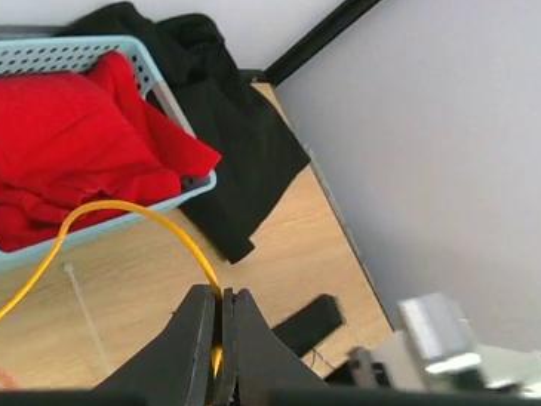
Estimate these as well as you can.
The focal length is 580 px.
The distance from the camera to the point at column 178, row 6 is 752 millimetres.
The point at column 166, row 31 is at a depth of 751 millimetres.
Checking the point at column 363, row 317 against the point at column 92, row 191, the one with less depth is the point at column 92, row 191.
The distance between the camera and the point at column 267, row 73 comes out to 1071 millimetres.
